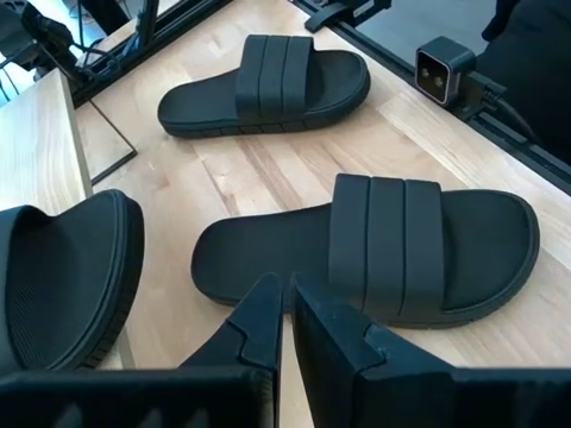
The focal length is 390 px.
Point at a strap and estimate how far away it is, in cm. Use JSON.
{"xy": [271, 77], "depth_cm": 40.0}
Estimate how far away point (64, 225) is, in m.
0.227
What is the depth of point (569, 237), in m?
0.269
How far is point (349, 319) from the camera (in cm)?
7.5
